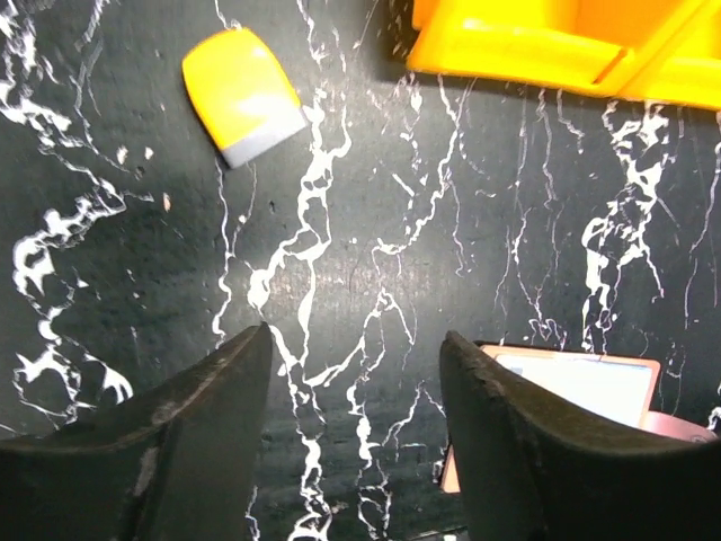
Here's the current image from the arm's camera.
Am I right that the point at x=17, y=225 is closer to the camera than the point at x=525, y=338, or not?
Answer:
Yes
What's the depth to the point at x=513, y=193, in cm? Tell me briefly.
Answer:
29.3 centimetres.
Need to know if the small yellow-and-grey block is further from the camera than the point at x=606, y=228.
Answer:
No
